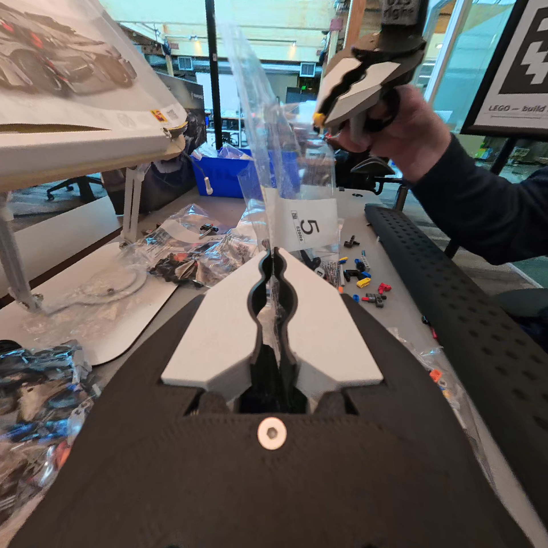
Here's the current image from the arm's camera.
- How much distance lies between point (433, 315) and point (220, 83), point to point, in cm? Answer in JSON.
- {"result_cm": 614.4}
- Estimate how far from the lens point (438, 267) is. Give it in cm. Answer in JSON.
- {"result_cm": 35.6}
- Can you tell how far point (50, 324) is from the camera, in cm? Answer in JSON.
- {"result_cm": 24.2}
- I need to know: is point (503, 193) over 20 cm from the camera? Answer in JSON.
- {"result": true}
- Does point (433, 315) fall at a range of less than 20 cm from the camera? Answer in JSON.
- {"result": false}
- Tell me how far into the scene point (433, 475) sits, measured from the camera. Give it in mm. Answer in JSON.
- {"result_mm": 43}
